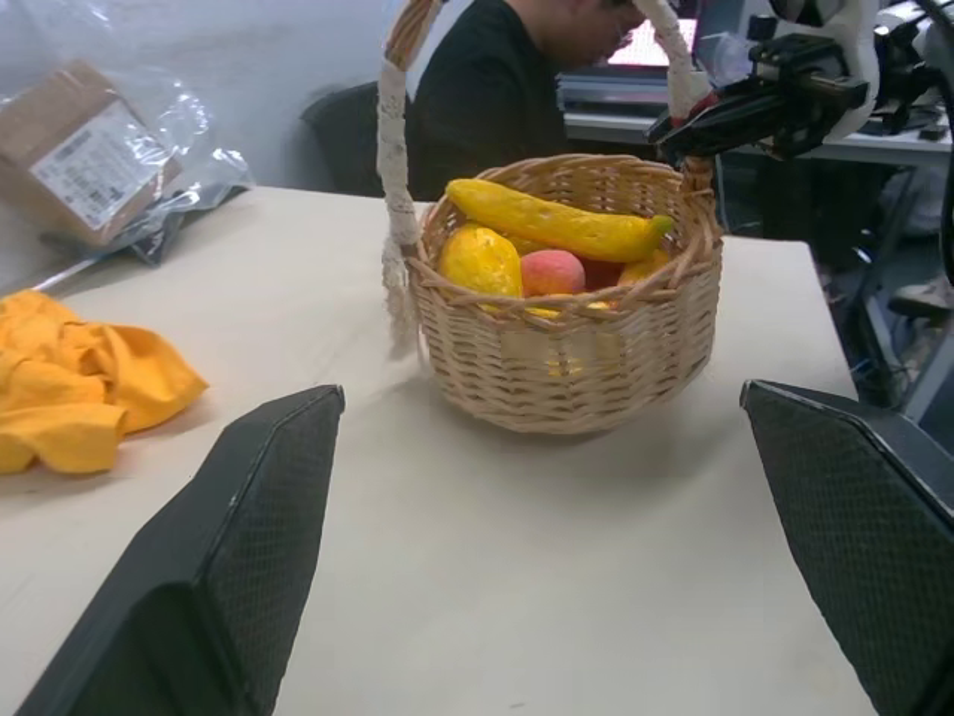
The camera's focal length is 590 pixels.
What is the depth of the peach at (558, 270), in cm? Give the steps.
True span ≈ 4.1 cm
Edge pixels: (522, 274), (583, 269)
Span in the image = sqrt((583 - 522)^2 + (274 - 269)^2) = 61 px
Distance = focal length * true span / span in the image = 590 * 4.1 / 61 = 39.7 cm
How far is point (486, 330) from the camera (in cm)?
31.8
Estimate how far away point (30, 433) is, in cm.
36.2
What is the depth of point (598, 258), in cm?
40.9
